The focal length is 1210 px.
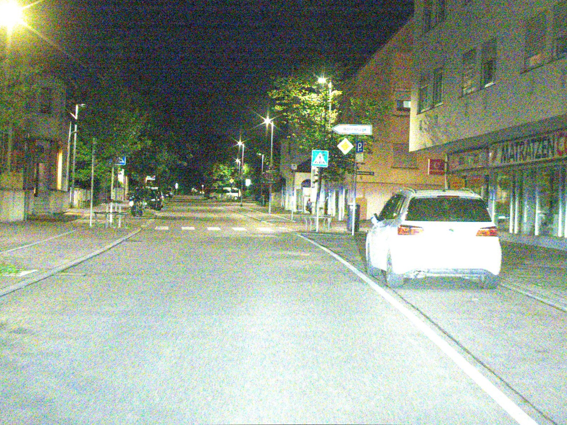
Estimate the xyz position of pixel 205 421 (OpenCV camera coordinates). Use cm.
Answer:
(-53, 141, 823)

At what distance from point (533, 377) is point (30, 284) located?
1060cm

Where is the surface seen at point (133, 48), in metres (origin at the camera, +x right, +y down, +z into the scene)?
(-5.53, -6.03, 44.93)

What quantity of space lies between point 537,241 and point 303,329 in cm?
2295

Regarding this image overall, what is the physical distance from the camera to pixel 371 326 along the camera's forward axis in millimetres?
14190

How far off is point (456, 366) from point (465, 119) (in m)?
28.7

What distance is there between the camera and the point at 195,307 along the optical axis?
16.2 meters

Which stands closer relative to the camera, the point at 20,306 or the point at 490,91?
the point at 20,306

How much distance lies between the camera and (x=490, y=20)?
36123mm

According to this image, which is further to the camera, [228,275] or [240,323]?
[228,275]

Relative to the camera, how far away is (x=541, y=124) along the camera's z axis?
1208 inches

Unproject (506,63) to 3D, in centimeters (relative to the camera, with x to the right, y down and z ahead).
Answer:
(639, -425, 3465)

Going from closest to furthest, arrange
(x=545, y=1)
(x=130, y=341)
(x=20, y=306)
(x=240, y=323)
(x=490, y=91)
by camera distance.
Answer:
(x=130, y=341)
(x=240, y=323)
(x=20, y=306)
(x=545, y=1)
(x=490, y=91)

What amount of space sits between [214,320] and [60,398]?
5.63 meters

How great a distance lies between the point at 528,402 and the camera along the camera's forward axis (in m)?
9.15

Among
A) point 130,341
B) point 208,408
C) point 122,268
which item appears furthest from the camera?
point 122,268

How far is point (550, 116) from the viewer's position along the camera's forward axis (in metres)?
29.7

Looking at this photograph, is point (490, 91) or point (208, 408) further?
point (490, 91)

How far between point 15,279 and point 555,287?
344 inches

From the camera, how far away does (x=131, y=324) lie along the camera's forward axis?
45.9 ft

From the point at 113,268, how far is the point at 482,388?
49.3 ft

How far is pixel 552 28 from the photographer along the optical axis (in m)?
30.0

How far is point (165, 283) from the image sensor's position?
2010 centimetres
